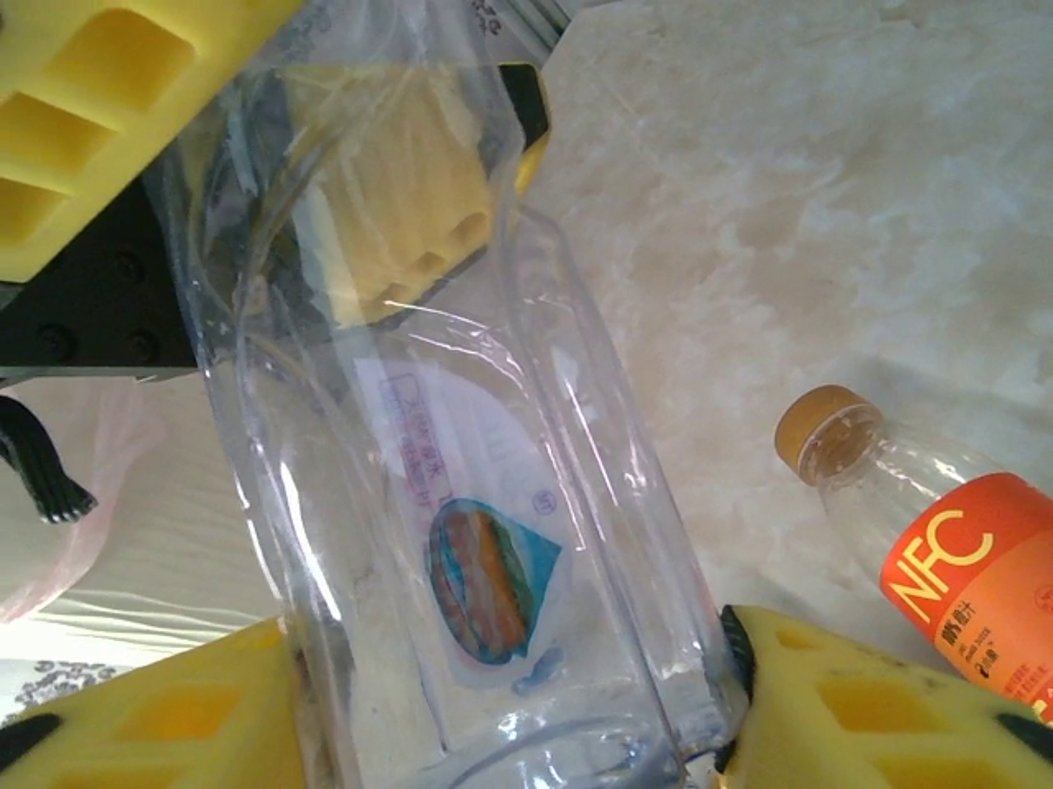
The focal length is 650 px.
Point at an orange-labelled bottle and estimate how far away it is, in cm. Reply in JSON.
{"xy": [948, 530], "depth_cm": 19.4}
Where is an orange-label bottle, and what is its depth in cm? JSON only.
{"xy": [966, 574], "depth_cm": 18.6}
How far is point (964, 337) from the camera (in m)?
0.269
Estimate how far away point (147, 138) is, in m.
0.067
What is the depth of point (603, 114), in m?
0.527
